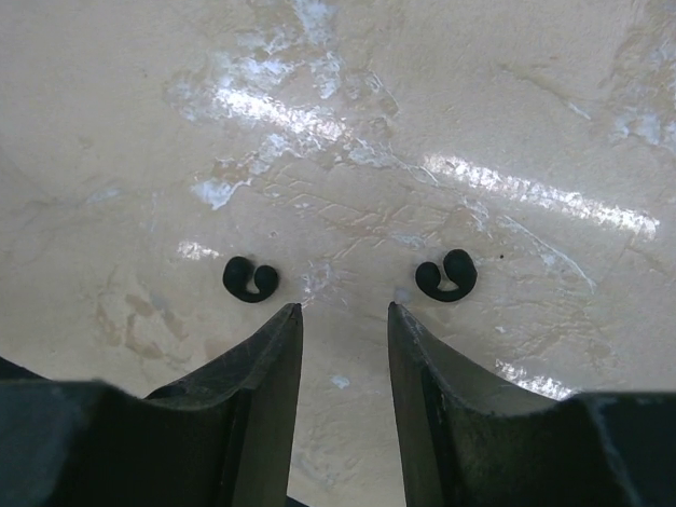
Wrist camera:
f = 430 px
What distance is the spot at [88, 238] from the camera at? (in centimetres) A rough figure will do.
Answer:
24
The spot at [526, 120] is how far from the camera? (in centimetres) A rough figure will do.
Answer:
19
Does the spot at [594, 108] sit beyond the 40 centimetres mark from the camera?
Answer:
no
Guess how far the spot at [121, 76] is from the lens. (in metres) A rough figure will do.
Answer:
0.23
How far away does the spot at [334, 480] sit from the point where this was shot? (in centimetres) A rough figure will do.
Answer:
22
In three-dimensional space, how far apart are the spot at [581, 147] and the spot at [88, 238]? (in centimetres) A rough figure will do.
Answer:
26
